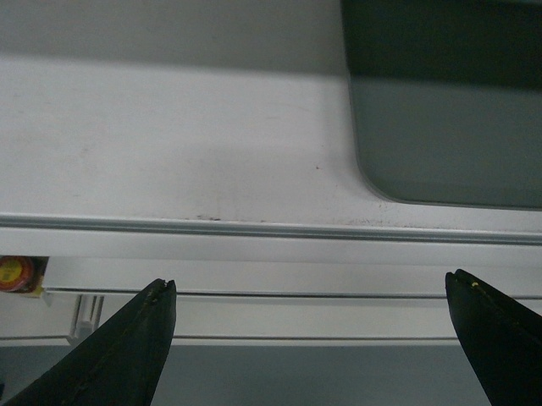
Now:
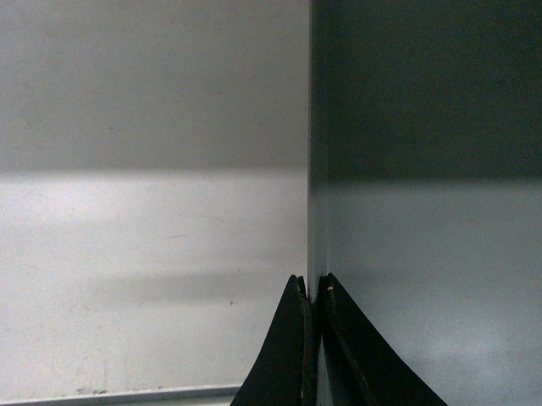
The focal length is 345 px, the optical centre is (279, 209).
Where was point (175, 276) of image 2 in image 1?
[271, 144]
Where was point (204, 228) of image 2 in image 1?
[293, 113]
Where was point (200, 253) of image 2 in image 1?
[290, 130]
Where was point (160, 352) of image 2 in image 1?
[260, 197]
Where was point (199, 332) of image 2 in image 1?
[291, 186]
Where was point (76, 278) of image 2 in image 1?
[193, 139]
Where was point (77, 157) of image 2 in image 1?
[188, 56]
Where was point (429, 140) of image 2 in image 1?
out of view
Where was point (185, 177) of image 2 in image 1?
[276, 77]
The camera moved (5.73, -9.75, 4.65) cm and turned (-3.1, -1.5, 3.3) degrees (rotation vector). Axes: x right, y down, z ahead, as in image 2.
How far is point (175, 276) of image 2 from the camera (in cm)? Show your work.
Match in image 1: (271, 144)
Lens distortion: small
Corrected for the turn = (271, 144) rotated by (3.1, 1.5, -3.3) degrees = (276, 125)
Parallax in y = 125 − 276 = -151 px
Pixels from centre = 125 − 209 = -84 px
Depth = (focal length × move down − pixels from centre × move ahead) ÷ parallax = (345 × (-9.75) − (-84) × 4.65) ÷ (-151) = (-3363.75 − (-390.6)) ÷ (-151) = -2973.15 ÷ (-151) = 19.7 cm
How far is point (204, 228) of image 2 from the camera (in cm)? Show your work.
Match in image 1: (293, 113)
Lens distortion: small
Corrected for the turn = (293, 113) rotated by (3.1, 1.5, -3.3) degrees = (296, 92)
Parallax in y = 92 − 228 = -136 px
Pixels from centre = 92 − 209 = -117 px
Depth = (focal length × move down − pixels from centre × move ahead) ÷ parallax = (345 × (-9.75) − (-117) × 4.65) ÷ (-136) = (-3363.75 − (-544.05)) ÷ (-136) = -2819.7 ÷ (-136) = 20.7 cm
